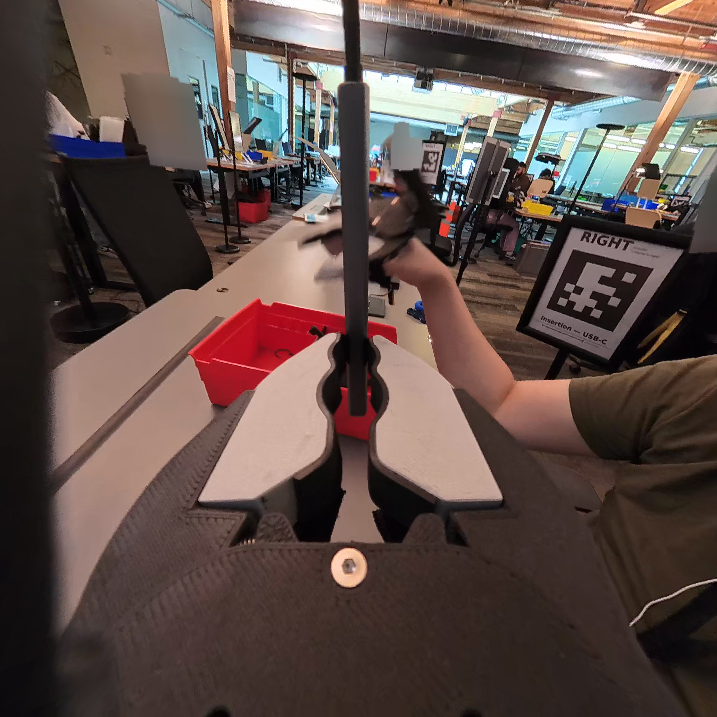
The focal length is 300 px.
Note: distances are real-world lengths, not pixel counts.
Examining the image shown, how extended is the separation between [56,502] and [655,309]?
103.7cm

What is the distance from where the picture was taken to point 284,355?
62.0 cm

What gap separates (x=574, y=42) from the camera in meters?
4.240

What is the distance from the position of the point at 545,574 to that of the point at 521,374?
7.285 ft

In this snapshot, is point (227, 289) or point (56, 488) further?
point (227, 289)

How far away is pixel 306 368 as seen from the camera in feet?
0.342

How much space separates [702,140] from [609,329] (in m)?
7.580

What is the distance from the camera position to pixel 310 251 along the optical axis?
136.8 cm

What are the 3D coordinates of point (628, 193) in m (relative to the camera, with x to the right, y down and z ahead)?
(4.131, -2.521, 4.599)

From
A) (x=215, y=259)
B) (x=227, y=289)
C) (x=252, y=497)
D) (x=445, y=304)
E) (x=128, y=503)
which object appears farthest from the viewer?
(x=215, y=259)

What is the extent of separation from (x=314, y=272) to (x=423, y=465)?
1150 mm

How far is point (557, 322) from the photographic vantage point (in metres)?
0.780

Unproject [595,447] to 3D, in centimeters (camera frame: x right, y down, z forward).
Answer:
(30.6, 11.5, 38.9)

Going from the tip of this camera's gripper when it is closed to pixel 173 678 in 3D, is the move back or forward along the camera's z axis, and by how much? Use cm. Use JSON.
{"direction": "back", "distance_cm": 10.5}

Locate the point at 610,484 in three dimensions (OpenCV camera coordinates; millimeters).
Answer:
(1125, 563, 1344)

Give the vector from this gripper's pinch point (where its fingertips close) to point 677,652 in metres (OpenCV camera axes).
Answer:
(0.281, 0.268, 0.121)

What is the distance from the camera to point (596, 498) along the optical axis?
0.580 meters

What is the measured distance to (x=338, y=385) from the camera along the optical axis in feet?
0.338

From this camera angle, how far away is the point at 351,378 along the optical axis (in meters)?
0.135

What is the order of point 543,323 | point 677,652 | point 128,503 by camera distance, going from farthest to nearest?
point 543,323 → point 128,503 → point 677,652

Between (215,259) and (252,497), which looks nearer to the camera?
(252,497)

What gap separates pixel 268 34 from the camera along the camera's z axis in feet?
15.396

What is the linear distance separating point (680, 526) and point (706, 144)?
805.0 cm

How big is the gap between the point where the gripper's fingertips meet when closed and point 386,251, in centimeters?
25.4

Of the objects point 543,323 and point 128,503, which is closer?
point 128,503

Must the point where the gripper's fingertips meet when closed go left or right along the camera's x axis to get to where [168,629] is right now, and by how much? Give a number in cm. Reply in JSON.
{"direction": "left", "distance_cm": 2.7}

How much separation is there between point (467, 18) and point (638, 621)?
21.080 ft
